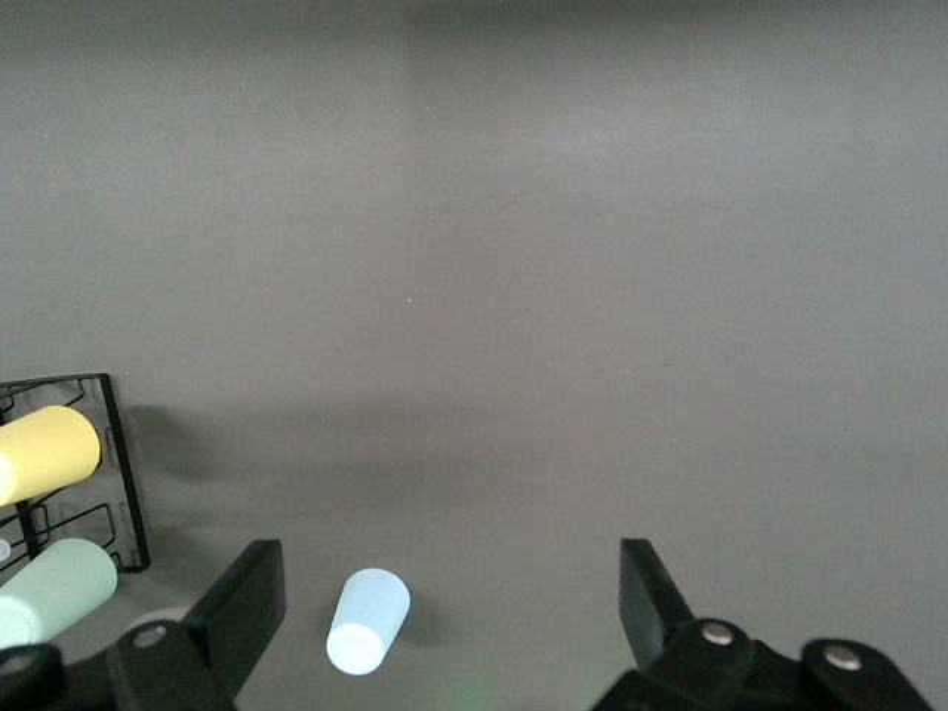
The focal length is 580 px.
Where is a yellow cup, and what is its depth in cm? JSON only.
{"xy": [46, 454], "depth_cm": 49.1}
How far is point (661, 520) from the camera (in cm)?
59.0
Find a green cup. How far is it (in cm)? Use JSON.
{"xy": [58, 590], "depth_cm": 50.5}
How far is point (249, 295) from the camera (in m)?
0.57
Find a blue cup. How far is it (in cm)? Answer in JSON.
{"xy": [366, 619], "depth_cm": 55.2}
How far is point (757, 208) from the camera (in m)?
0.52
